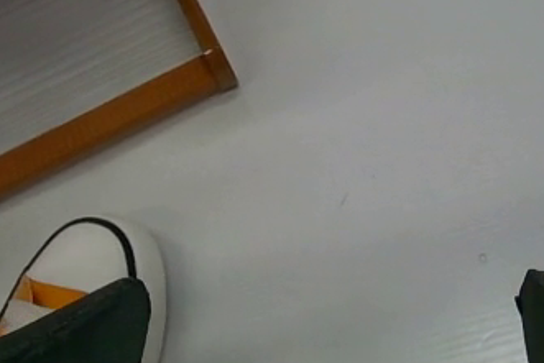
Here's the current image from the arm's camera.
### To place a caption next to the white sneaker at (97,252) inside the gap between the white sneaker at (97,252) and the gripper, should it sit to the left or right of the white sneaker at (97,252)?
Right

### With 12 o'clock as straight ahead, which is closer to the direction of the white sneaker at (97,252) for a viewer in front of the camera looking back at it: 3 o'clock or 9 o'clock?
3 o'clock

